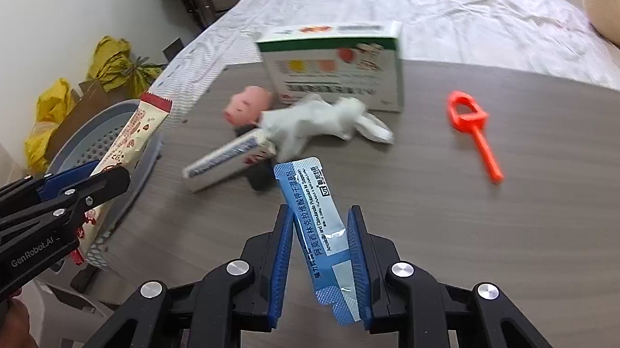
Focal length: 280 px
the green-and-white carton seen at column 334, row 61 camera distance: 9.0 in
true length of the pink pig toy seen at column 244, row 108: 1.9 in
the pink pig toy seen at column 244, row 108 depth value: 10.4 in
